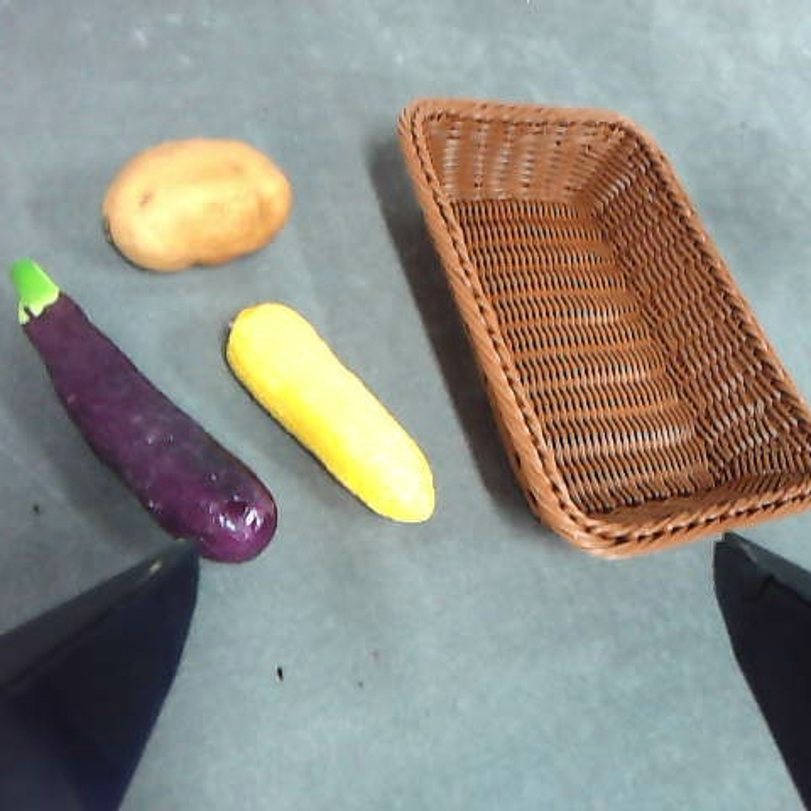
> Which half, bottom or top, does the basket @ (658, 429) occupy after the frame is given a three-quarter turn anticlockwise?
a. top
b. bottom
b. bottom
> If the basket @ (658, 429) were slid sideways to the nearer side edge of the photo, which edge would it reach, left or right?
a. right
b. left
a. right
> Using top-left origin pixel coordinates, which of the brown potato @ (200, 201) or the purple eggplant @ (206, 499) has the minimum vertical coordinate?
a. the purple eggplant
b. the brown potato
b. the brown potato
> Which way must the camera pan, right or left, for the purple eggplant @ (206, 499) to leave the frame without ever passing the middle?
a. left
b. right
b. right
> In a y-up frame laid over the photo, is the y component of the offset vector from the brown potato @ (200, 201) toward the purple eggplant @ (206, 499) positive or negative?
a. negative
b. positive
a. negative
